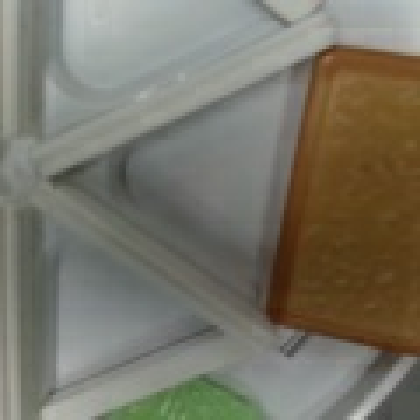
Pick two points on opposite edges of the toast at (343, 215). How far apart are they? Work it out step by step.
Physical size ~ 8.2 cm
Opposite edges: (343, 50), (343, 337)
Size in the image = 337 - 50 = 287 px
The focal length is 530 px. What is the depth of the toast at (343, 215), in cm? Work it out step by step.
Depth = focal length * physical size / size in the image = 530 * 8.2 / 287 = 15.1 cm
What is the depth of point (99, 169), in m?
0.156
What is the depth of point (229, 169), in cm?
16.1
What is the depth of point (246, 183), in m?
0.162
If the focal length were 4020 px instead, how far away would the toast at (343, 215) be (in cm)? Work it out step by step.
Depth = focal length * physical size / size in the image = 4020 * 8.2 / 287 = 114.9 cm
